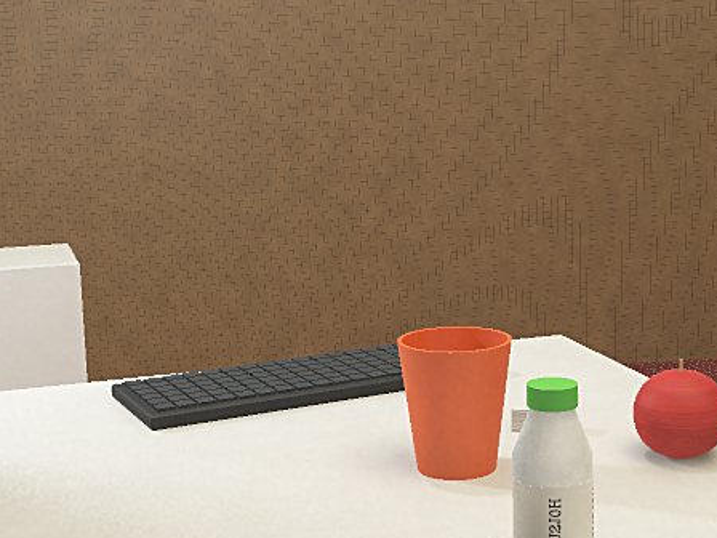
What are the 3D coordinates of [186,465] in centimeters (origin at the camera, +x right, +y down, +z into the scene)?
(-13.8, 15.8, 109.4)

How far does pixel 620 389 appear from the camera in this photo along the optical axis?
1.27 meters

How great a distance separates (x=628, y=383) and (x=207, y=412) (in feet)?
1.32

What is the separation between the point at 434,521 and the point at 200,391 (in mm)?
372

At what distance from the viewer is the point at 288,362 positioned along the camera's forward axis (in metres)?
1.35

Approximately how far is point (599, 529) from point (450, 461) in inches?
5.81

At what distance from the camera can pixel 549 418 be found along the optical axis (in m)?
0.77

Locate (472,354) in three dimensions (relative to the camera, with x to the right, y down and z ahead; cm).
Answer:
(8.5, 6.4, 100.1)

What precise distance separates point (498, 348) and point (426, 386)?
6.2 centimetres

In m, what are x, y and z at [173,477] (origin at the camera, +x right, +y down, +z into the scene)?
(-0.144, 0.163, 1.063)

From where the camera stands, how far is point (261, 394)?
1.24 metres

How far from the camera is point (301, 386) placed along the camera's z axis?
1256 mm

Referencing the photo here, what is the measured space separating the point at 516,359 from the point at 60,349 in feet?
4.18

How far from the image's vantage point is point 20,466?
1107 mm

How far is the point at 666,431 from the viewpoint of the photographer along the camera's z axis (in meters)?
1.03

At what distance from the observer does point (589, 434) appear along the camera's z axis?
1132 mm

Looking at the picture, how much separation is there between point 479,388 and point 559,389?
249 mm

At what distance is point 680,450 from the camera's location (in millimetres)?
1036
